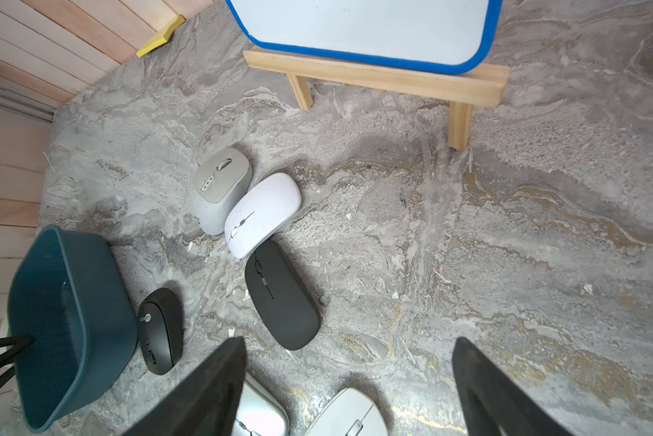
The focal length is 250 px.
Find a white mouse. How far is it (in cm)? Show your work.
Position in the image: (268, 204)
Edge pixels: (227, 243), (294, 181)
Size in pixels = √((294 - 227)² + (243 - 181)²) = 91 px
Real size ≈ 11.0 cm
Depth = focal length × real size / size in pixels = 250 × 11.0 / 91 = 30.2 cm
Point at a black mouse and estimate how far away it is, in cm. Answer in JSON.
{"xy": [160, 319], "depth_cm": 32.7}
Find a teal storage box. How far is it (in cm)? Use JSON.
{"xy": [77, 273], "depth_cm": 34.1}
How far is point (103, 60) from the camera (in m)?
0.515
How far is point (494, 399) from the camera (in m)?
0.076
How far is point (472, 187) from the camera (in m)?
0.229
